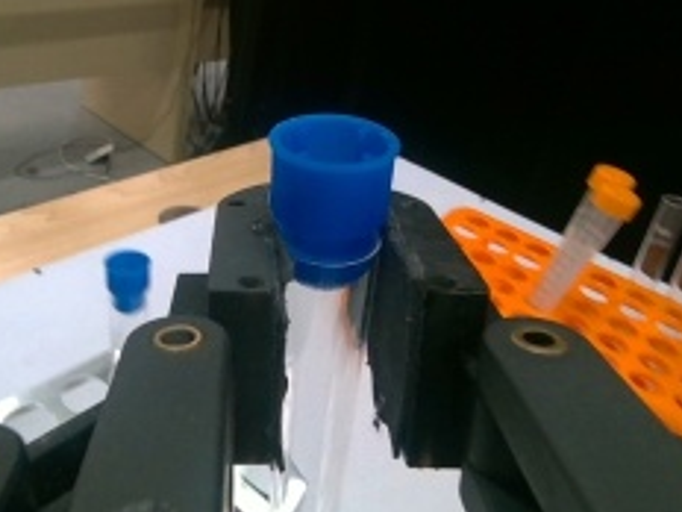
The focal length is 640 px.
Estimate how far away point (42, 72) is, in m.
1.632
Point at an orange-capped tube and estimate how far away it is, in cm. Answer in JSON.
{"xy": [589, 233], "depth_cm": 34.8}
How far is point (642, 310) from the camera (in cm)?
39.3
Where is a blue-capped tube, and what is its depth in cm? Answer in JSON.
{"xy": [330, 245], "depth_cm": 9.3}
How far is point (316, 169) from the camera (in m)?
0.089
